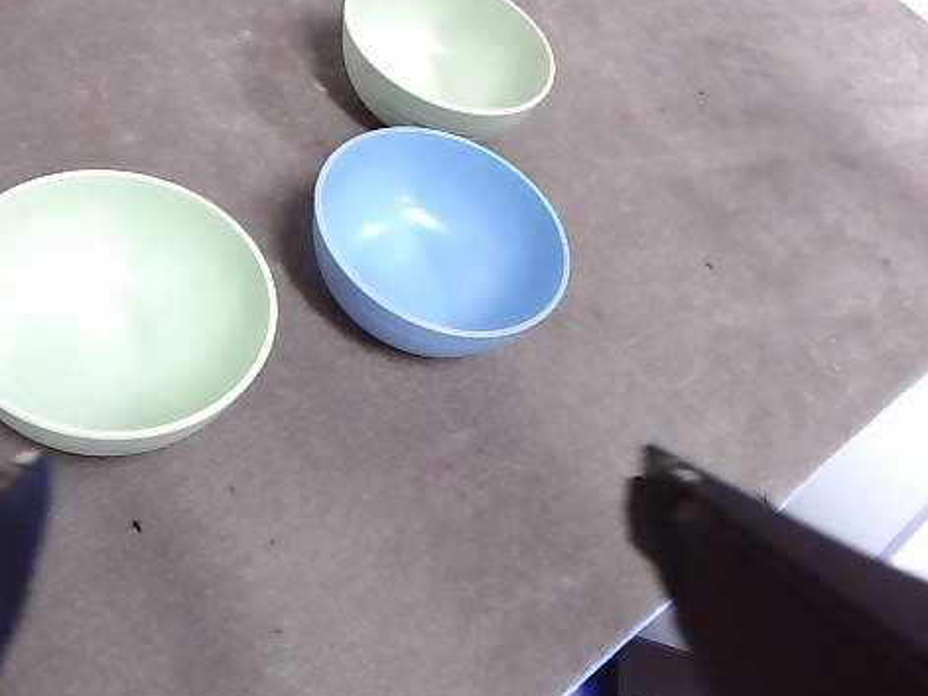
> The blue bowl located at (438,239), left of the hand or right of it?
Right.
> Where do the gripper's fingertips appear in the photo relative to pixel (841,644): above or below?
Above.
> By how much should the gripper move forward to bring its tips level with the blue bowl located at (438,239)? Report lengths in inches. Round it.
Approximately 15 inches.
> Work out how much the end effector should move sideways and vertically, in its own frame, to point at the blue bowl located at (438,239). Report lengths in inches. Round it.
2 inches to the right / 3 inches down.
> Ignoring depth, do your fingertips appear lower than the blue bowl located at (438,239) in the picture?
Yes.
